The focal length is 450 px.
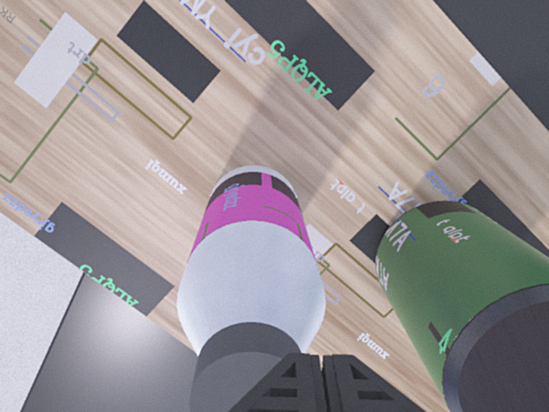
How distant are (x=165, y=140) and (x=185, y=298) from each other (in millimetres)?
122

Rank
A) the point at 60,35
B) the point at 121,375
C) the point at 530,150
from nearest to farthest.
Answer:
1. the point at 60,35
2. the point at 530,150
3. the point at 121,375

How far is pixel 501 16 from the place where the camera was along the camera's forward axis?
0.234 metres

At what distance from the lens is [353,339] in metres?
0.288

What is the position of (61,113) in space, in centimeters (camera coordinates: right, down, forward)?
(-11.4, -4.9, 23.8)

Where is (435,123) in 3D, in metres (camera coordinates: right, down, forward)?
(0.089, -0.046, 0.247)

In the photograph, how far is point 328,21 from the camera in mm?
229

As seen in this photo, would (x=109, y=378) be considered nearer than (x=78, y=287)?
No

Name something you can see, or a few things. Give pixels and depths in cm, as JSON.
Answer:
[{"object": "can", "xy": [470, 305], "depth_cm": 16.8}, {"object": "bottle", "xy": [248, 287], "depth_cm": 13.2}]

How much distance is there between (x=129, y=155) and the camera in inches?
9.69

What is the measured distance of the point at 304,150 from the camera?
24.9 cm

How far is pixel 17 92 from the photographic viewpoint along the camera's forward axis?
9.21 inches

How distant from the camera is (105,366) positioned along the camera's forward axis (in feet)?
0.953

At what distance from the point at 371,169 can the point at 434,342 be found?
106 millimetres

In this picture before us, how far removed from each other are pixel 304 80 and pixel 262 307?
0.483 ft

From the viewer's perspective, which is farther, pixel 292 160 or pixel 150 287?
pixel 150 287

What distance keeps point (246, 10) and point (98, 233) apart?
149 mm

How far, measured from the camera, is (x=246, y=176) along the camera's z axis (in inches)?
8.94
